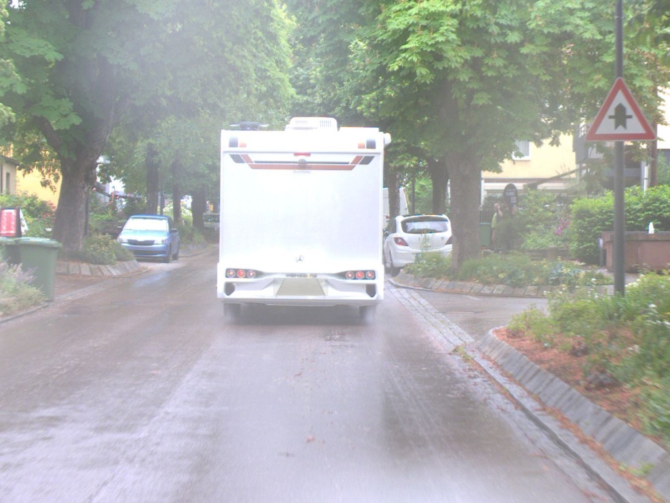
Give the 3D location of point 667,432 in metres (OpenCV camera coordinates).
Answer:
(1.99, 1.07, 10.16)

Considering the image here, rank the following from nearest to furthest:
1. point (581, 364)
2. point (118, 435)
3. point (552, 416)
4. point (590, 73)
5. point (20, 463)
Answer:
point (20, 463) < point (118, 435) < point (552, 416) < point (581, 364) < point (590, 73)

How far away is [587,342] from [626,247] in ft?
74.6

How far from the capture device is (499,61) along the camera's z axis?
98.3 feet

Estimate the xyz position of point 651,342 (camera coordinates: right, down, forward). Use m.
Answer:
(2.69, 0.77, 14.47)

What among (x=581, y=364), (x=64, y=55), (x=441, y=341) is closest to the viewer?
(x=581, y=364)

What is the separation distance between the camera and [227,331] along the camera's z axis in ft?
70.2

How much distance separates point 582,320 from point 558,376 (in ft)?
13.2

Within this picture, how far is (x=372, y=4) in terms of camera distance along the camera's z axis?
113ft

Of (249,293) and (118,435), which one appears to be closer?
(118,435)

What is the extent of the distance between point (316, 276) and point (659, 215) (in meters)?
22.2

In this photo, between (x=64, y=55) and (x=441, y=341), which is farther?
(x=64, y=55)

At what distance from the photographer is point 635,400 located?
472 inches

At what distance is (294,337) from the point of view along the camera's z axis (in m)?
22.4

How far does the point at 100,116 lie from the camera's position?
4068cm

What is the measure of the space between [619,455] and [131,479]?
3021mm

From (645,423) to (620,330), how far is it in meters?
4.84

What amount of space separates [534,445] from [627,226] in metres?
32.3

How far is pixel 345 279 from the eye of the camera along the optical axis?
73.6ft

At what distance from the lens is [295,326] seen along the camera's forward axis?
22.5 meters

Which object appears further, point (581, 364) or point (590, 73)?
point (590, 73)

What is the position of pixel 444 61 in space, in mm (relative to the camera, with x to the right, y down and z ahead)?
(1884, -3252, 29327)

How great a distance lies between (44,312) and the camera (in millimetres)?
25595
